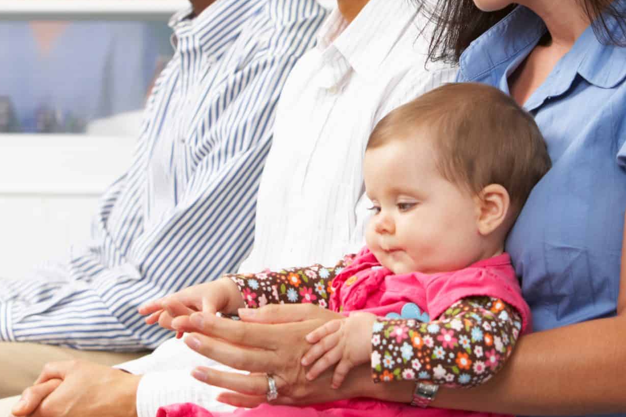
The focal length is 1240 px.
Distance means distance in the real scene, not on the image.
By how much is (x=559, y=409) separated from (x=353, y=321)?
20 centimetres

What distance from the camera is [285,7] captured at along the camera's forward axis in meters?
1.93

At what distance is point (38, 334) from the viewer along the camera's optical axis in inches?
75.5

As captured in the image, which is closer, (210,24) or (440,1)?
(440,1)

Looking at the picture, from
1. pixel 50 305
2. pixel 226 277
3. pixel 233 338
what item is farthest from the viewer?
pixel 50 305

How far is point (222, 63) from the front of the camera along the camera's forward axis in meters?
1.94

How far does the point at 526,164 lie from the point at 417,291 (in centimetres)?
16

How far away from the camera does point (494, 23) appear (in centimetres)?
142

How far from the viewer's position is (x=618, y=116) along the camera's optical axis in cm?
112

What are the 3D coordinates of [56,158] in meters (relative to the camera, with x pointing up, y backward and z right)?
(0.10, -2.40, -0.49)

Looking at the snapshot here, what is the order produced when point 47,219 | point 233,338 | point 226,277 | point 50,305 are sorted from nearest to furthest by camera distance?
point 233,338, point 226,277, point 50,305, point 47,219

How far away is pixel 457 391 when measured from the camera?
1065 millimetres

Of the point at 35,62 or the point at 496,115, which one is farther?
the point at 35,62

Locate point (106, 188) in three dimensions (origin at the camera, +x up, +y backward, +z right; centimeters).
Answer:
(4, -235, -39)

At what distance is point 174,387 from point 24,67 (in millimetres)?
1238

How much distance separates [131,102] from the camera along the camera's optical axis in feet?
8.03

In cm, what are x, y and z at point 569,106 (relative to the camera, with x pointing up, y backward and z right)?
(10, -118, 25)

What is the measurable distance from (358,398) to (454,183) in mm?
217

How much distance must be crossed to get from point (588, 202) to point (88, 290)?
1019mm

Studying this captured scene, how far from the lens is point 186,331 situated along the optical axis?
1.14 meters

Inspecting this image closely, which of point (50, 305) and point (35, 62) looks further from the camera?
point (35, 62)

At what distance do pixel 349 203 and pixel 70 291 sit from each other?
0.65 meters

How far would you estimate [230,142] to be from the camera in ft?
6.02
